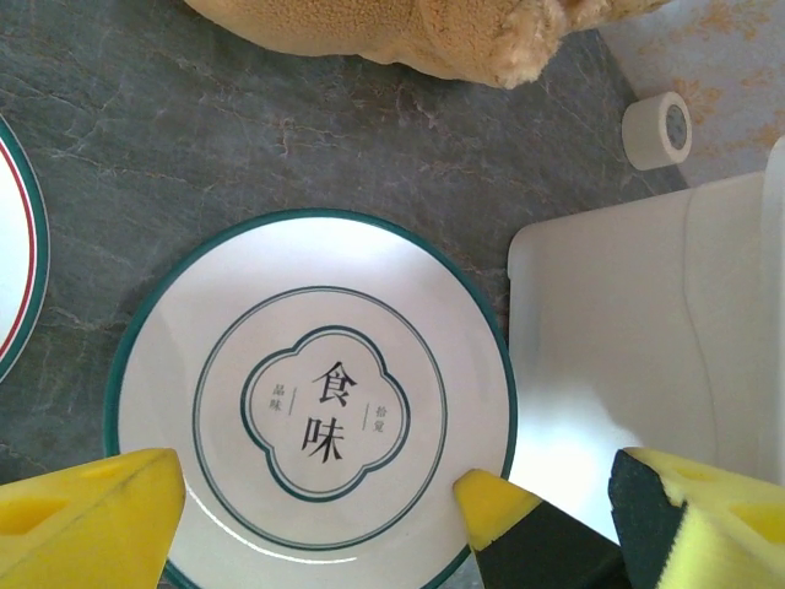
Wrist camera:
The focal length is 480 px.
- Lateral shift needed to align the end effector with the green-rimmed plate at column 313, row 399? Measure in inches.
- left: 1.4 inches
- How much does the wrist need to advance for the fingertips to be even with the green-rimmed plate at column 313, row 399? Measure in inches.
- 4.3 inches
